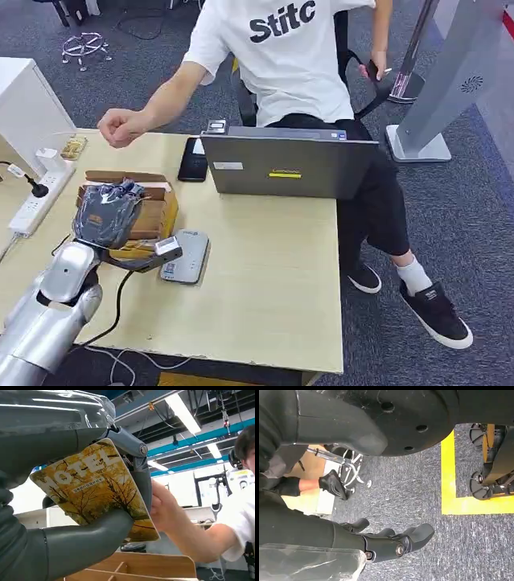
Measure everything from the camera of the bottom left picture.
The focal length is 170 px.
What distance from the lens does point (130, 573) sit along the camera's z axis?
241 millimetres

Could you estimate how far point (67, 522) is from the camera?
547mm

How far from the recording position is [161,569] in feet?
0.719

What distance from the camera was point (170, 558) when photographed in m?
0.215

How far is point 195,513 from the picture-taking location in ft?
10.092

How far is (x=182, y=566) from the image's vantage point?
207 mm

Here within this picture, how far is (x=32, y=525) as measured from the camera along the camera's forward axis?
89.4cm
